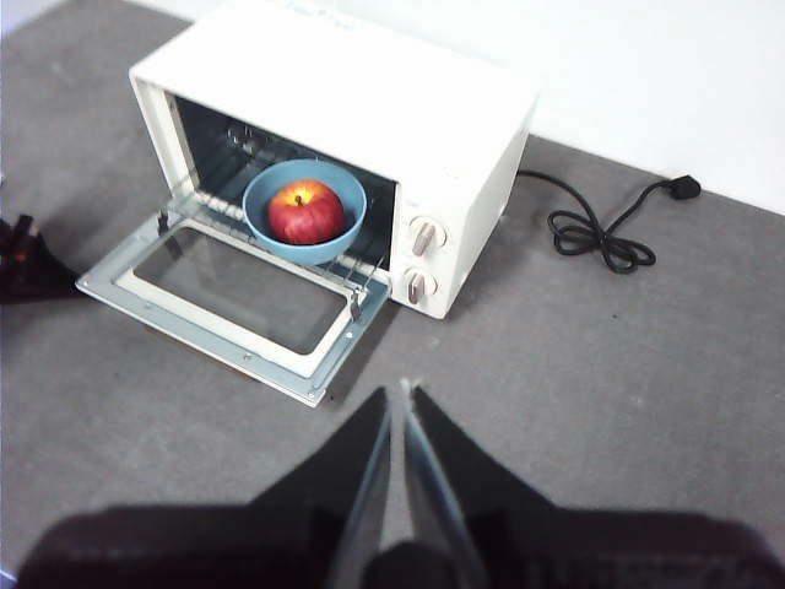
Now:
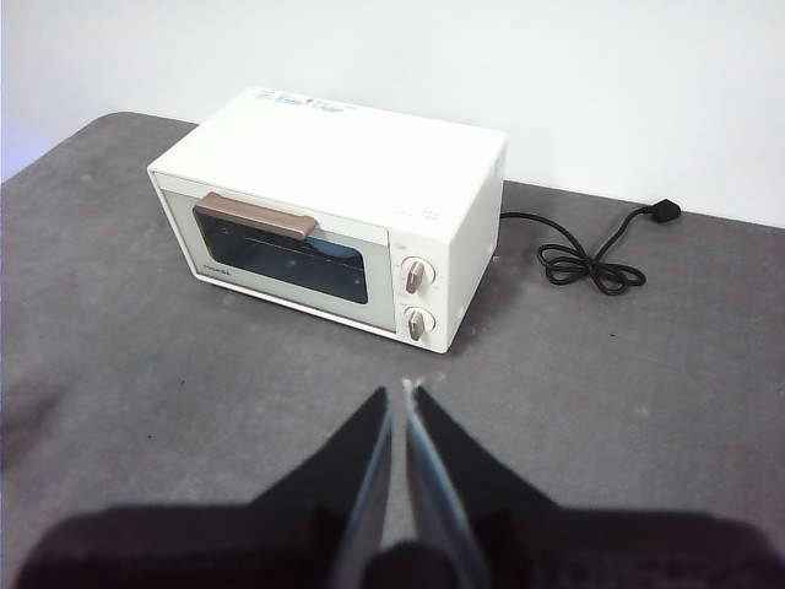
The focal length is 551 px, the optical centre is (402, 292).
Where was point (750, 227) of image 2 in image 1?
[767, 215]
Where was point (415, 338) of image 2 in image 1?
[413, 301]
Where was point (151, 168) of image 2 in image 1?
[134, 73]
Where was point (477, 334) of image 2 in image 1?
[476, 300]
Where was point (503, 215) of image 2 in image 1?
[518, 173]
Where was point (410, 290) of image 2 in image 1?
[416, 251]
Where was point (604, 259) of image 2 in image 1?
[615, 233]
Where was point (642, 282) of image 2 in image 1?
[651, 263]
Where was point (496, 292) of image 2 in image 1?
[499, 256]
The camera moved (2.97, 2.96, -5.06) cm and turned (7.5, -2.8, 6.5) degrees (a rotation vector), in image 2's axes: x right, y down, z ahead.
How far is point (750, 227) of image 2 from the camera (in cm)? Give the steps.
Match in image 1: (767, 215)
Lens distortion: small
Corrected for the turn = (767, 215) rotated by (-7.5, 2.8, -6.5) degrees = (794, 243)
Shift in x = 794 - 750 = 44 px
Pixels from centre = 794 - 402 = 392 px
Depth = (focal length * move right - pixels from centre * move ahead) / shift = (551 * 2.97 - 392 * (-5.06)) / 44 = (1636.47 - (-1983.52)) / 44 = 3619.99 / 44 = 82.3 cm
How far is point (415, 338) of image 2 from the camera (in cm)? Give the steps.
Match in image 1: (413, 301)
Lens distortion: small
Corrected for the turn = (413, 301) rotated by (-7.5, 2.8, -6.5) degrees = (445, 371)
Shift in y = 371 - 338 = 33 px
Pixels from centre = 371 - 292 = 79 px
Depth = (focal length * move down - pixels from centre * move ahead) / shift = (551 * 2.96 - 79 * (-5.06)) / 33 = (1630.96 - (-399.74)) / 33 = 2030.7 / 33 = 61.5 cm
